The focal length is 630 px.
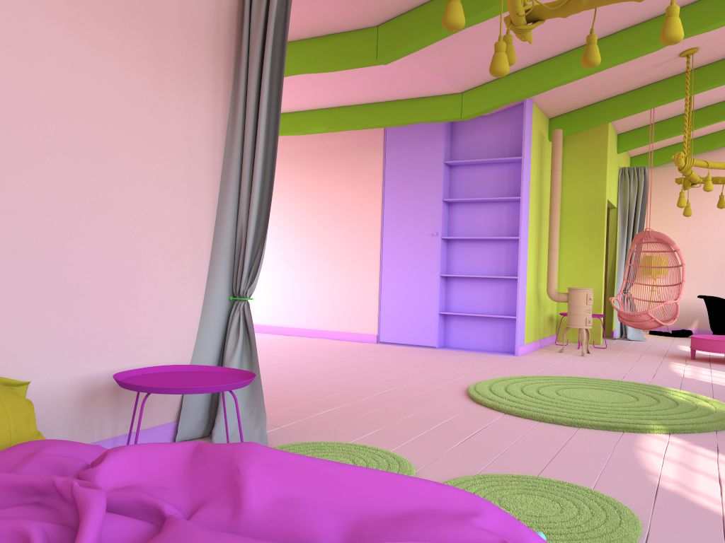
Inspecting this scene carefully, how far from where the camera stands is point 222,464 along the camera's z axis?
1499 mm

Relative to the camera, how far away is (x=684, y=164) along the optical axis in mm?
6932

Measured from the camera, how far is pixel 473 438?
359cm

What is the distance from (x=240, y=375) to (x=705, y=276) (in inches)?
421

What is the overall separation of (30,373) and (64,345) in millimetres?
185

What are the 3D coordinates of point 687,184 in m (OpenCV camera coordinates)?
(4.10, -1.19, 7.91)

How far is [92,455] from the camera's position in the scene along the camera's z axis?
1.78 meters

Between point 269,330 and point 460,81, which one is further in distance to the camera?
point 269,330

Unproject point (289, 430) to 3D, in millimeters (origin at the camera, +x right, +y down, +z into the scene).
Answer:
(-424, 878, 3633)

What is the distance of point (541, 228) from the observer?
8.22 m

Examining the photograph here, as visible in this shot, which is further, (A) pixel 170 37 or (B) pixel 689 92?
(B) pixel 689 92

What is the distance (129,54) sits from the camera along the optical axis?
296 centimetres

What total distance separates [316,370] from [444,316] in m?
2.66

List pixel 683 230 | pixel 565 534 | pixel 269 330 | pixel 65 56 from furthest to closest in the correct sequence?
pixel 683 230 > pixel 269 330 > pixel 65 56 > pixel 565 534

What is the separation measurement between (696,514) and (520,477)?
70 cm

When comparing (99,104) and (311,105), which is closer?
(99,104)

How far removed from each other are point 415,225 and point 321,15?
3.50 m

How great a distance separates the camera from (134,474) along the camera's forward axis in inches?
60.9

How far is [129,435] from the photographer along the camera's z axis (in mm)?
2848

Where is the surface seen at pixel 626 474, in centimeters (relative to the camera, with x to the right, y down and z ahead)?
(126, 94, 300)

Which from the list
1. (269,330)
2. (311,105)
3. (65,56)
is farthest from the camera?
(269,330)

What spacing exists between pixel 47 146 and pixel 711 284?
1143 cm

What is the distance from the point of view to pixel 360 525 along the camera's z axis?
1.36 meters
